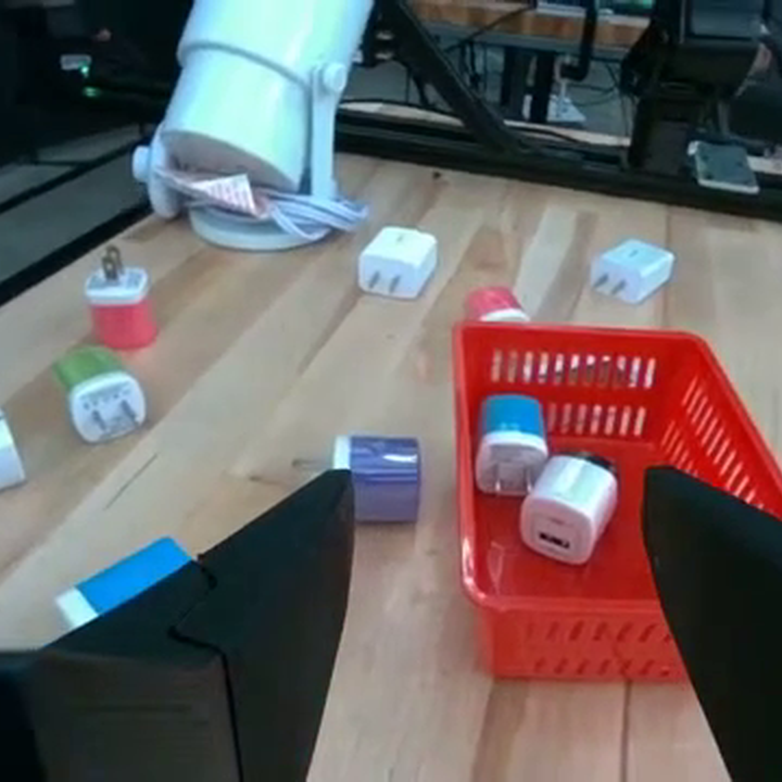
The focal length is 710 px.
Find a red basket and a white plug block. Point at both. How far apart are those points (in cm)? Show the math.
Red basket: pixel (633, 389), depth ~ 32.8 cm
White plug block: pixel (400, 253), depth ~ 44.0 cm
Offset across the image ~ 14.2 cm
Depth offset = 44.0 - 32.8 = 11.2 cm
Straight-line distance = sqrt(offset across the image**2 + depth offset**2) = sqrt(14.2**2 + 11.2**2) = 18.1 cm
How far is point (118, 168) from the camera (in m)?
2.865
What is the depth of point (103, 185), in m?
2.699
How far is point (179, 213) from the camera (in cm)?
52.0
